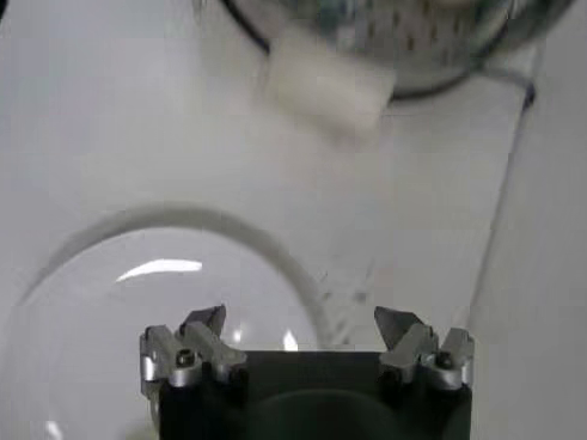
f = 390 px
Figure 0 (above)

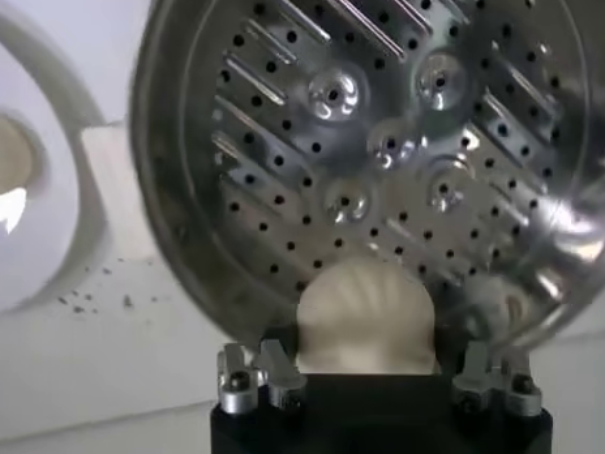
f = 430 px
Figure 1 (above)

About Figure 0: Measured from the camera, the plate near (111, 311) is 15.4 inches away.
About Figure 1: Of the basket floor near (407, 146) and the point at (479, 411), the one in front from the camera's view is the point at (479, 411).
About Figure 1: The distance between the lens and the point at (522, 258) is 12.0 inches.
